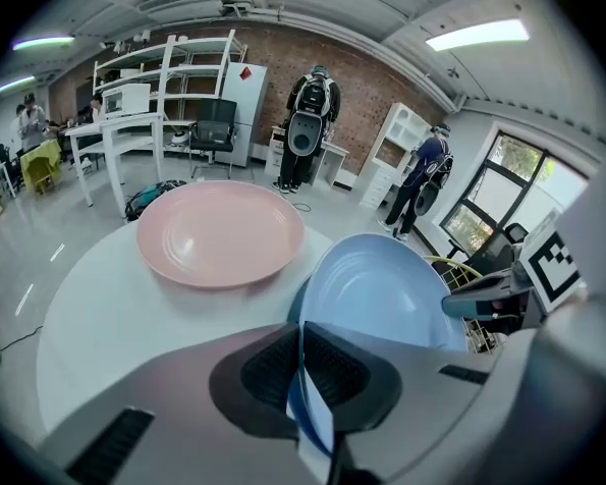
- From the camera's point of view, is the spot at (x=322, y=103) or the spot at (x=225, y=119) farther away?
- the spot at (x=225, y=119)
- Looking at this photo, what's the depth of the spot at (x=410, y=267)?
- approximately 0.16 metres
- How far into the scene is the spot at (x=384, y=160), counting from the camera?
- approximately 2.60 metres
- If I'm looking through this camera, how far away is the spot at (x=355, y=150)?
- approximately 2.54 metres
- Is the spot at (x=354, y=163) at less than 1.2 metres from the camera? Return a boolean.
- false
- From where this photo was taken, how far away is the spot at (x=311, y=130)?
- approximately 1.42 metres
